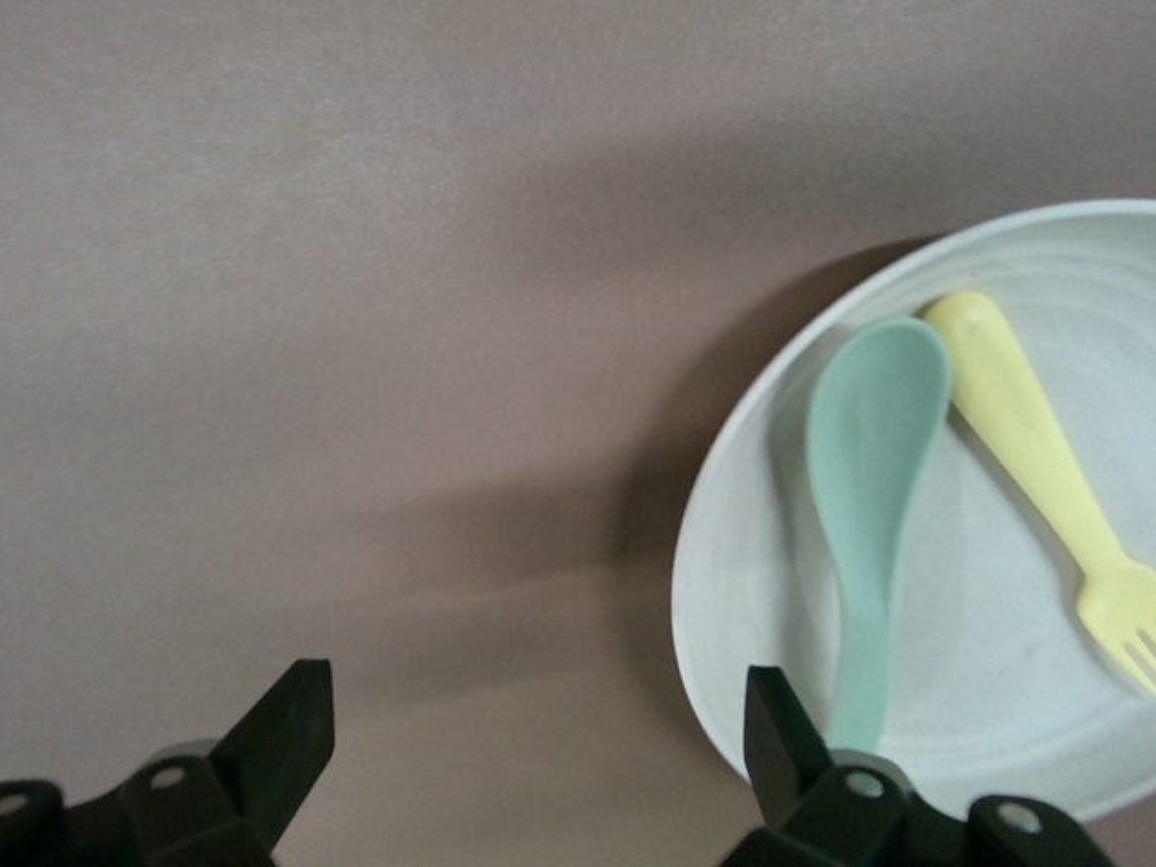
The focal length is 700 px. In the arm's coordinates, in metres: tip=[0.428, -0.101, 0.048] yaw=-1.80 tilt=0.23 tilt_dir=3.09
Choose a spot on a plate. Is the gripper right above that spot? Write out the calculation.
Plate: pixel (1008, 705)
Going straight down, the gripper lands at: (542, 592)
Offset right in the picture: about 0.157 m
Offset up in the picture: about -0.052 m
Picture right, in the arm's axes = (cos(yaw), sin(yaw)) = (cos(-1.80), sin(-1.80)) = (-0.227, -0.974)
Picture up, in the arm's axes = (-sin(yaw), cos(yaw)) = (0.974, -0.227)
Move = offset right * picture right + offset up * picture up = 0.157 * (-0.227, -0.974) + (-0.052) * (0.974, -0.227) = (-0.086, -0.141) m
Goal = tip + move = (0.428, -0.101) + (-0.086, -0.141) = (0.342, -0.242) m
Length of the move = sqrt((-0.086)^2 + (-0.141)^2) = 0.165 m
Lined up (within 0.02 m)? 0.165 >= 0.02, so no
